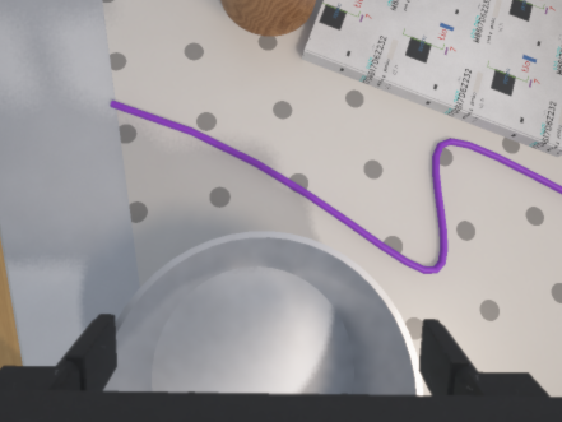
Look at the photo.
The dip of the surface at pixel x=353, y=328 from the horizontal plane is 74 deg.
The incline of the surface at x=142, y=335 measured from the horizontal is 78 deg.
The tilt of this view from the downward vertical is 11 deg.
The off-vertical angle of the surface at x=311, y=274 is 15 deg.
